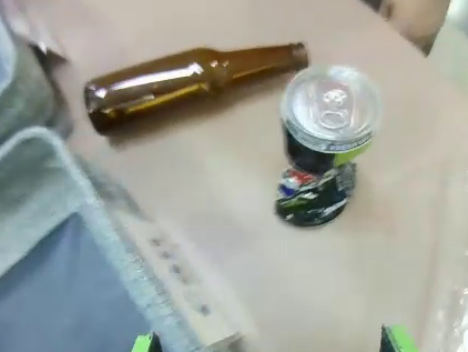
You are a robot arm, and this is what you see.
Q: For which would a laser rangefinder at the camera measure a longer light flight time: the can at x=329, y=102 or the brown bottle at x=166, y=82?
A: the brown bottle
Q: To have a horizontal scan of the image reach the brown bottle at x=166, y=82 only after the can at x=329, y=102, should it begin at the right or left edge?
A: right
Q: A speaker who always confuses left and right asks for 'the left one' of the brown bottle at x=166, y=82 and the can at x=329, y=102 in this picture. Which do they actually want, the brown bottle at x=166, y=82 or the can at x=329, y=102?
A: the can
